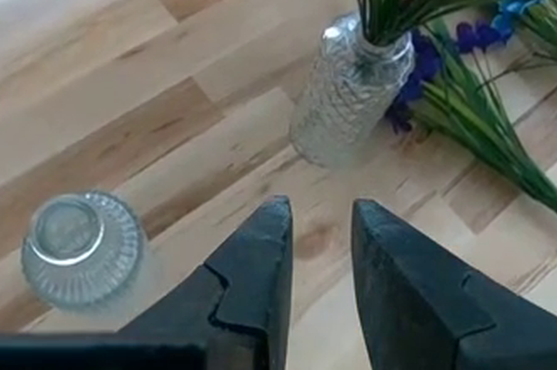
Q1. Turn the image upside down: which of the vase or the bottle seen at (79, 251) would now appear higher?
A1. The bottle.

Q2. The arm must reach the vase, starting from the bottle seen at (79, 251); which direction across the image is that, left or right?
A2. Right.

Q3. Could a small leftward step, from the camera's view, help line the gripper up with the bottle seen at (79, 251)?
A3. Yes.

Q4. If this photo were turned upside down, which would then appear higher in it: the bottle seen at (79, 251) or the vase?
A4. The bottle.

